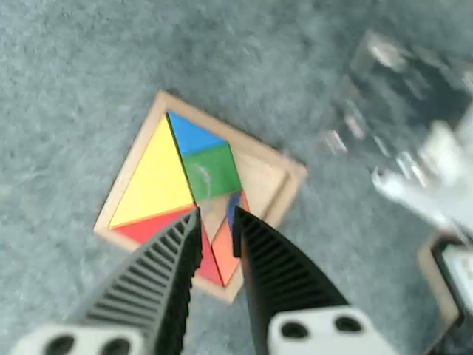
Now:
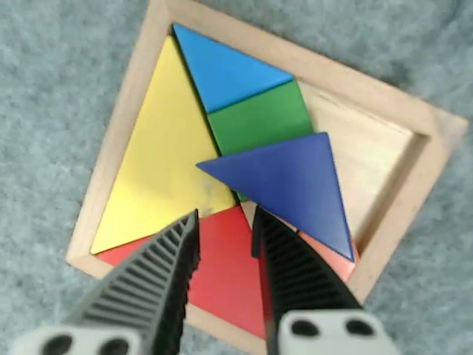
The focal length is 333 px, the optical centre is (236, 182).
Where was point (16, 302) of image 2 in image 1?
[54, 257]
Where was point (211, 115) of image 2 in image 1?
[184, 156]
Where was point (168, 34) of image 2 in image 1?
[164, 112]
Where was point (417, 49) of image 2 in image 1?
[287, 133]
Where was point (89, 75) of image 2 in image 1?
[117, 128]
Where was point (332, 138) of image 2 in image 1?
[246, 173]
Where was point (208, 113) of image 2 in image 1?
[183, 155]
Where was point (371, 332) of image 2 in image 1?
on the gripper
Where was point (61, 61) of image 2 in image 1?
[101, 119]
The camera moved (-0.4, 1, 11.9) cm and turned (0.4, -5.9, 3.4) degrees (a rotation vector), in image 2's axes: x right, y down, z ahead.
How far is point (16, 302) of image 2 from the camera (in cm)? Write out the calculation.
Same point in image 1: (54, 257)
Lens distortion: small
With the camera's turn undone = (54, 257) rotated by (-0.4, 5.9, -3.4) degrees = (101, 265)
Disparity in x = 101 - 16 = 85 px
Pixels from centre = 101 - 236 = -135 px
Depth = (focal length * move right - pixels from centre * move ahead) / disparity = (333 * (-0.4) - (-135) * 11.9) / 85 = (-133.2 - (-1606.5)) / 85 = 1473.3 / 85 = 17.3 cm
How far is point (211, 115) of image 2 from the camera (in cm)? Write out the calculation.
Same point in image 1: (184, 156)
Lens distortion: small
With the camera's turn undone = (184, 156) rotated by (-0.4, 5.9, -3.4) degrees = (217, 161)
Disparity in y = 161 - 115 = 46 px
Pixels from centre = 161 - 182 = -21 px
Depth = (focal length * move down - pixels from centre * move ahead) / disparity = (333 * 1 - (-21) * 11.9) / 46 = (333 - (-249.9)) / 46 = 582.9 / 46 = 12.7 cm
